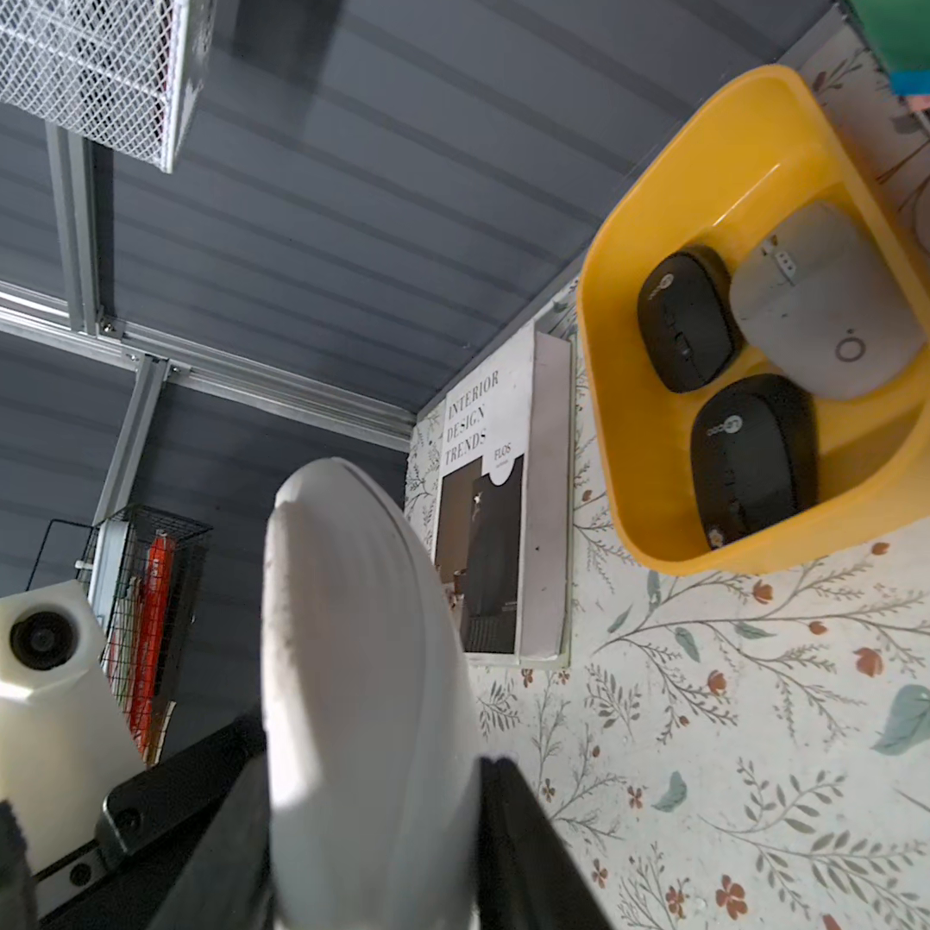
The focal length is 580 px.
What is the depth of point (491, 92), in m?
0.43
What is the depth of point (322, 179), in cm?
51.9
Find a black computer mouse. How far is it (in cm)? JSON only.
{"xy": [756, 423], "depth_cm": 30.1}
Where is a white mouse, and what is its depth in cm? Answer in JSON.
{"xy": [820, 304], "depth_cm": 27.3}
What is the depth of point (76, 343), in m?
0.74
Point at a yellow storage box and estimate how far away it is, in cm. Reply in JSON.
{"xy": [911, 441], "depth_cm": 20.6}
